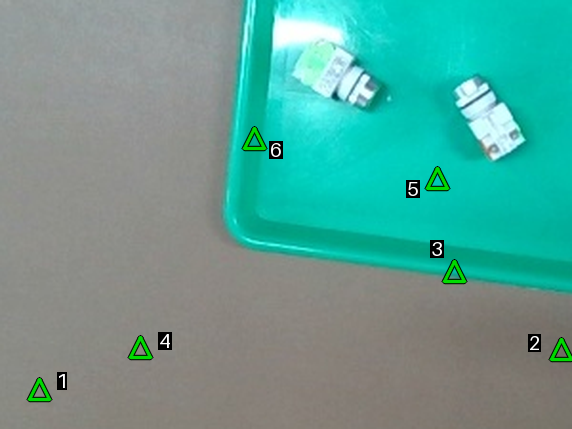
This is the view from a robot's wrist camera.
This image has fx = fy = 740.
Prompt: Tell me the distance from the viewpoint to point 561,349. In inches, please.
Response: Roughly 23.3 inches.

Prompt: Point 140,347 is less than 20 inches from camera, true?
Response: No.

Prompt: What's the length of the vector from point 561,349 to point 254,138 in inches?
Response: Roughly 12.1 inches.

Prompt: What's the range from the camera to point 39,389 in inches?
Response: Roughly 26.2 inches.

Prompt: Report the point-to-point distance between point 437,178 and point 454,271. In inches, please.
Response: Roughly 3.0 inches.

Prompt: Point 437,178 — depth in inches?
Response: Roughly 23.1 inches.

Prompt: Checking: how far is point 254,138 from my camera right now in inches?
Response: Roughly 23.6 inches.

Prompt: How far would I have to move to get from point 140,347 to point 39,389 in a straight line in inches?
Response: Roughly 4.0 inches.

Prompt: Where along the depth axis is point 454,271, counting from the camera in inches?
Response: Roughly 22.6 inches.

